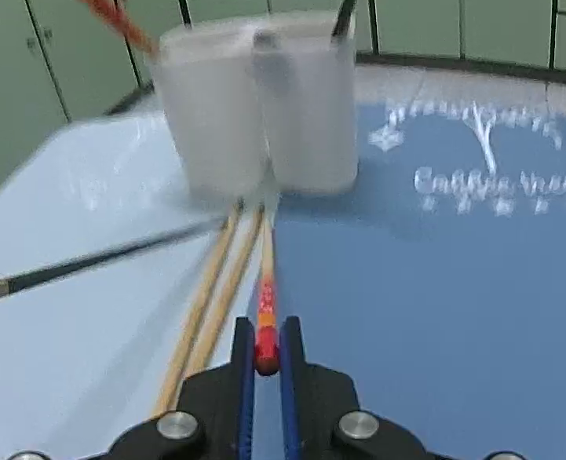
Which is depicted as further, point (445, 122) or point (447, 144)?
point (445, 122)

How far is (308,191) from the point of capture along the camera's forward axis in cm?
37.7

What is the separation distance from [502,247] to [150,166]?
321 mm

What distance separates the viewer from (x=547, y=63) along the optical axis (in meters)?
1.587

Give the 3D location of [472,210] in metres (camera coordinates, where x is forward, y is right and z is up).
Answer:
(0.331, 0.137, 0.013)

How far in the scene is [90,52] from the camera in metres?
1.685

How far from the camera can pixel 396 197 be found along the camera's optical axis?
0.356m

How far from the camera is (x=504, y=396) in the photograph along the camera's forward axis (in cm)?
21.6

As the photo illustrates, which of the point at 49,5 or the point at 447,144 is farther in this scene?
the point at 49,5

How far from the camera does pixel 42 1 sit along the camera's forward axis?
1416 millimetres

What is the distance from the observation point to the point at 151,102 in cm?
199.1

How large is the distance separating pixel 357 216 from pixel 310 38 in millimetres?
141

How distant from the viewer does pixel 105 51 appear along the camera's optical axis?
1.762 metres

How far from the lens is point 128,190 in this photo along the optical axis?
1.382ft

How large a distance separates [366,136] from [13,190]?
1.219ft

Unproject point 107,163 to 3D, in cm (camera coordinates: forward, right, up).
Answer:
(47.0, -18.0, 6.8)

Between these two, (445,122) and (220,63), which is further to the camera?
(445,122)

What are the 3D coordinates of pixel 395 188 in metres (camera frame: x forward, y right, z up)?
(0.366, 0.087, 0.032)

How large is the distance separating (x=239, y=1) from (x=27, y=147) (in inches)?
45.12

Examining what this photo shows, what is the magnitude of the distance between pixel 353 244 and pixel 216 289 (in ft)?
0.315

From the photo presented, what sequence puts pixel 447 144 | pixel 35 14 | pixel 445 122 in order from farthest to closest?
pixel 35 14 > pixel 445 122 > pixel 447 144

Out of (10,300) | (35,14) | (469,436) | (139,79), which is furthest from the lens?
(139,79)

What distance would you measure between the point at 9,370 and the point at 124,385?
0.090 metres
